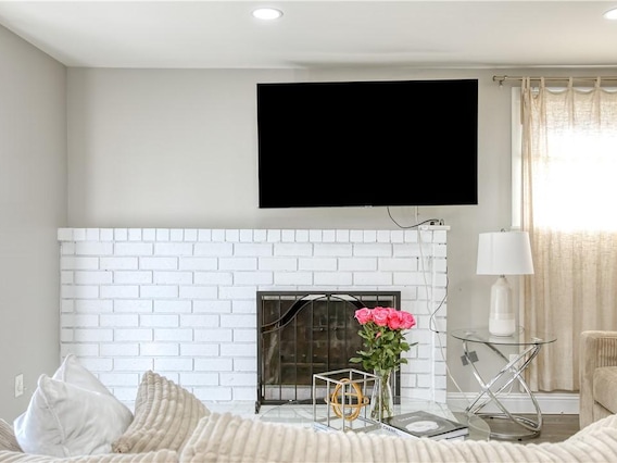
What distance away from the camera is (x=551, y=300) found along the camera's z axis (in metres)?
4.01

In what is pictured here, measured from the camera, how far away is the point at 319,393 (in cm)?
392

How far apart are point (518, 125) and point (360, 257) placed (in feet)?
4.56

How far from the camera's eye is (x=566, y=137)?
398 cm

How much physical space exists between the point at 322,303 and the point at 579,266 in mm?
1721

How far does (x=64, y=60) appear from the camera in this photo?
3.97 metres

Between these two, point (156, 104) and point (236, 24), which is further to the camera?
point (156, 104)

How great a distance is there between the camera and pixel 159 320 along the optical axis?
4028 mm

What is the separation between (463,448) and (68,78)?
3.99 meters

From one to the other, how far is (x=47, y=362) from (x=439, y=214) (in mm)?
2714

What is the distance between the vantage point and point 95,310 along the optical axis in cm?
404

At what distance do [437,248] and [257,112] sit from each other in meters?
1.43

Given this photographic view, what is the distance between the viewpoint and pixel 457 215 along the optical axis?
4.09m

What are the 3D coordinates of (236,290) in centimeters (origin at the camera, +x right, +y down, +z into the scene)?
(-48, 39, 401)

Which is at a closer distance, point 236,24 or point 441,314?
point 236,24

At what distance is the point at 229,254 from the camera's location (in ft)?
13.1

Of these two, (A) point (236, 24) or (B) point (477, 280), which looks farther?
(B) point (477, 280)

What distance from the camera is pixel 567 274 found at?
3973 mm

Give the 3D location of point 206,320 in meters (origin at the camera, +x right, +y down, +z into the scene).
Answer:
(-0.67, 0.58, 4.02)

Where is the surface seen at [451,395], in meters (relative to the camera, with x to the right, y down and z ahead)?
(0.97, 1.11, 4.11)

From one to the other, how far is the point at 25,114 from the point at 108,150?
2.11 feet
